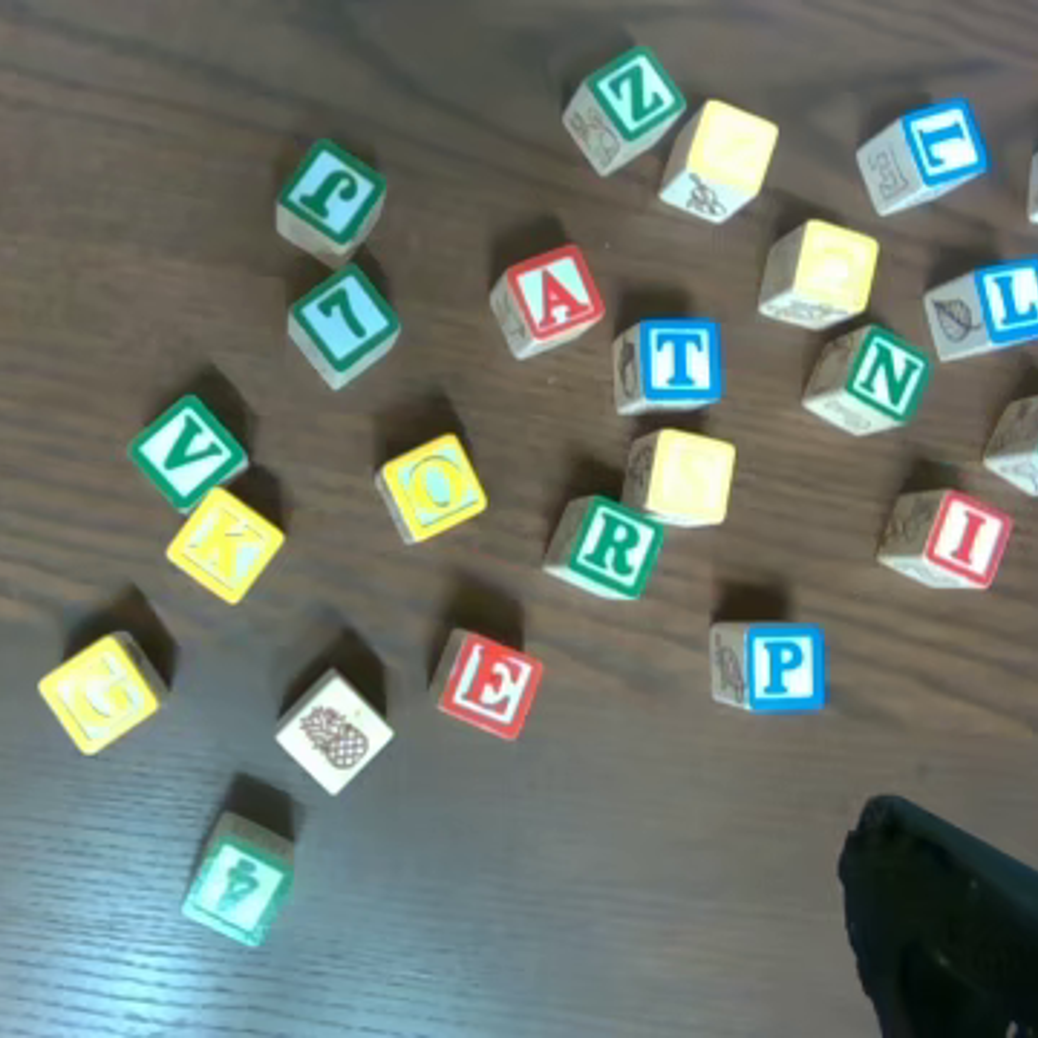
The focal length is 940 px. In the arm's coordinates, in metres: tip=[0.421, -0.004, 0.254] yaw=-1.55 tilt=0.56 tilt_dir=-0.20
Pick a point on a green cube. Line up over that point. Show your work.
Green cube: pixel (185, 451)
Where the gripper would land: (297, 668)
Error right in the picture ≈ -0.040 m
Error up in the picture ≈ 0.076 m
Picture right, in the arm's axes = (cos(yaw), sin(yaw)) = (cos(-1.55), sin(-1.55)) = (0.021, -1.000)
Picture up, in the arm's axes = (-sin(yaw), cos(yaw)) = (1.000, 0.021)
Move = error right * picture right + error up * picture up = -0.040 * (0.021, -1.000) + 0.076 * (1.000, 0.021) = (0.075, 0.042) m
Goal = tip + move = (0.421, -0.004) + (0.075, 0.042) = (0.496, 0.038) m
Length of the move = sqrt(0.075^2 + 0.042^2) = 0.086 m
Lined up to begin with (within 0.02 m)? 0.086 >= 0.02, so no
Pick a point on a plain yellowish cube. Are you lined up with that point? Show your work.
Plain yellowish cube: pixel (102, 693)
Where the gripper would land: (297, 668)
Error right in the picture ≈ -0.066 m
Error up in the picture ≈ -0.007 m
Picture right, in the arm's axes = (cos(yaw), sin(yaw)) = (cos(-1.55), sin(-1.55)) = (0.021, -1.000)
Picture up, in the arm's axes = (-sin(yaw), cos(yaw)) = (1.000, 0.021)
Move = error right * picture right + error up * picture up = -0.066 * (0.021, -1.000) + (-0.007) * (1.000, 0.021) = (-0.008, 0.066) m
Goal = tip + move = (0.421, -0.004) + (-0.008, 0.066) = (0.413, 0.062) m
Length of the move = sqrt((-0.008)^2 + 0.066^2) = 0.066 m
Lined up (within 0.02 m)? 0.066 >= 0.02, so no
